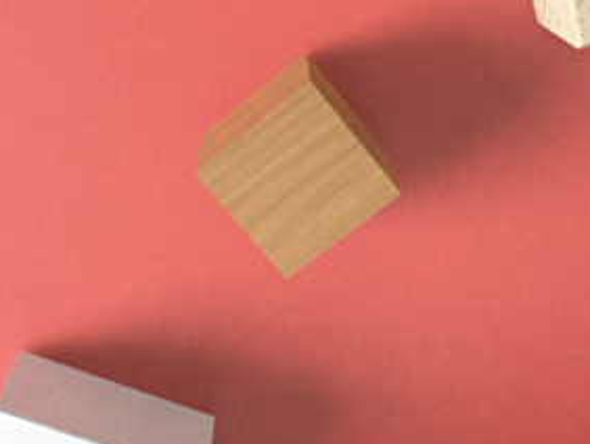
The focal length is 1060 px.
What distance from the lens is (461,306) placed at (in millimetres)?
248

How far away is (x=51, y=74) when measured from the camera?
0.228 metres

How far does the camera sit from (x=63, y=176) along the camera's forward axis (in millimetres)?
236

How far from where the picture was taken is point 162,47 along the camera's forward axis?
227 millimetres

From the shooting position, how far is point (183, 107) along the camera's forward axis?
0.758 feet

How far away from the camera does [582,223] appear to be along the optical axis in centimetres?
24.2

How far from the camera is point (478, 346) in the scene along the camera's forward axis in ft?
0.826
